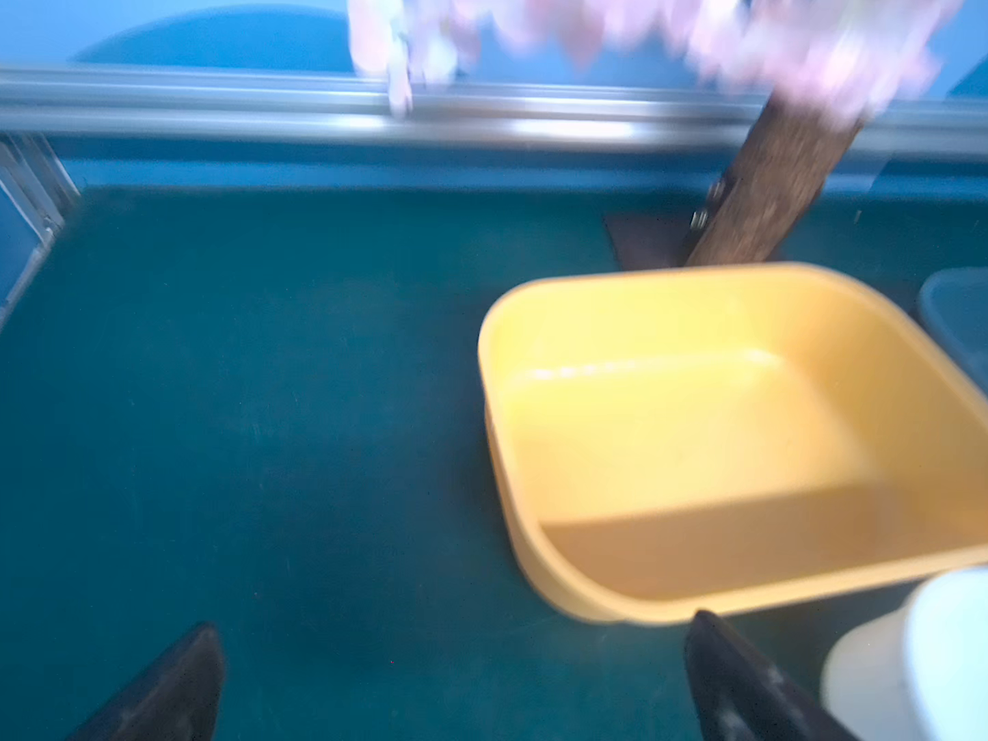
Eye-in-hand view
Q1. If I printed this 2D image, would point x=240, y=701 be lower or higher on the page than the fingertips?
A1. Lower

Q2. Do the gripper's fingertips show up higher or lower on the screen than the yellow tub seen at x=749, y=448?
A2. Lower

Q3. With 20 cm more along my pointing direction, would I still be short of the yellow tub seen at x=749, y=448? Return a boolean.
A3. False

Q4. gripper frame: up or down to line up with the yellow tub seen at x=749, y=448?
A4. Down

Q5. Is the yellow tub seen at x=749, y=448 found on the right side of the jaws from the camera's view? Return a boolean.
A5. True

